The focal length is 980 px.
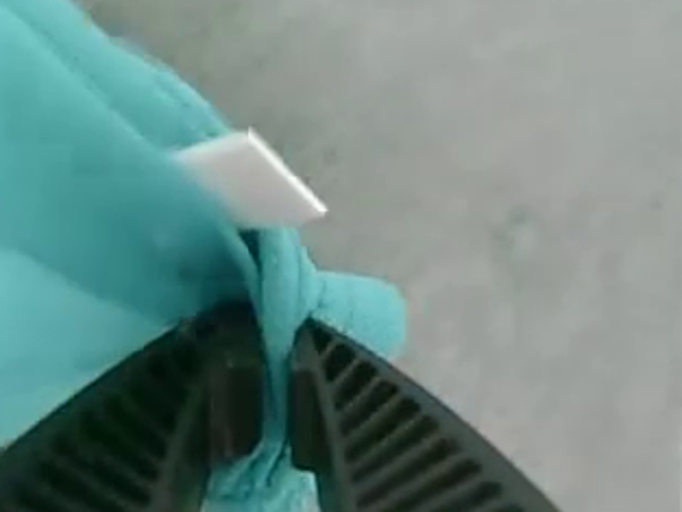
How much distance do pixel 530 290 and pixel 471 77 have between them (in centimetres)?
11.0

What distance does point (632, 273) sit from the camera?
1.764 ft

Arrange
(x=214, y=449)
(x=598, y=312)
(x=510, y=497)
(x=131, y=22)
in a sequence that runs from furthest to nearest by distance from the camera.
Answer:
(x=598, y=312), (x=131, y=22), (x=214, y=449), (x=510, y=497)

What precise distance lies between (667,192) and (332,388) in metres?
0.49

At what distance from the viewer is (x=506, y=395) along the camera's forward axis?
473mm

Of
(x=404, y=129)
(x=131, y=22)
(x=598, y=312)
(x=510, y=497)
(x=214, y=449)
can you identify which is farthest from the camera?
(x=598, y=312)

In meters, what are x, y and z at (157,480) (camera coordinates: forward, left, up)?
(0.100, 0.018, -0.022)

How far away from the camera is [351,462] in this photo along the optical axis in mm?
103

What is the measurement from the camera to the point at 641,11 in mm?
573

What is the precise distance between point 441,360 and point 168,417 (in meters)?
0.35

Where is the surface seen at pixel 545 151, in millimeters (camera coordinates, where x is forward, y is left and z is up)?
(511, -107, 55)

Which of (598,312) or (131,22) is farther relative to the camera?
(598,312)

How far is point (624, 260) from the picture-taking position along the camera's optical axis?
53.4 centimetres

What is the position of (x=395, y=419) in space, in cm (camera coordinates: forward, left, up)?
(10.9, -0.6, -1.8)

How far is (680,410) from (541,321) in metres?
0.11

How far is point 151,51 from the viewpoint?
38.5 cm

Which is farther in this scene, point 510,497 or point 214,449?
point 214,449

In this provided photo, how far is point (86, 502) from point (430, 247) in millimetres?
368

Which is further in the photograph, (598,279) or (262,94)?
(598,279)

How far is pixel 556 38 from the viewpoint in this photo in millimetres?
527

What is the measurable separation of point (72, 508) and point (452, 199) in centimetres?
38.6

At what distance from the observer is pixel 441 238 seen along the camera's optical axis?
46.1cm

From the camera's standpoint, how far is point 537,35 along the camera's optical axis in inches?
20.38
